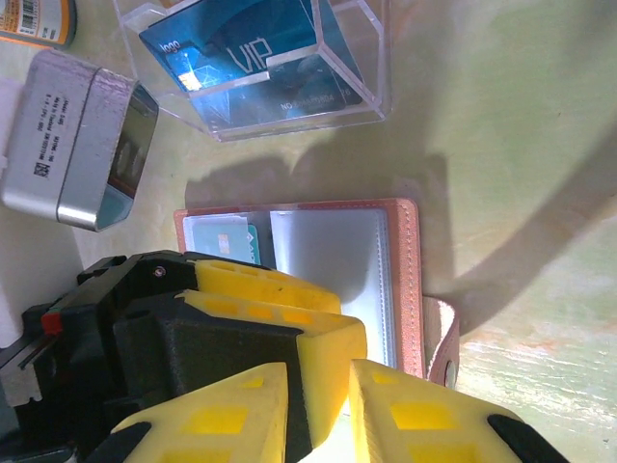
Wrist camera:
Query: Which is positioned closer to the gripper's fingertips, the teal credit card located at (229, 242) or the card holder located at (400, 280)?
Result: The card holder.
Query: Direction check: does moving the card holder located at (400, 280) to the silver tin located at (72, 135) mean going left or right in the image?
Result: Left.
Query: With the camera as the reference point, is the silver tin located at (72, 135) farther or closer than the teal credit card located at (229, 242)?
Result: Closer.
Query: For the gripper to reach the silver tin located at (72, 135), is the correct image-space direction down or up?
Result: Up.
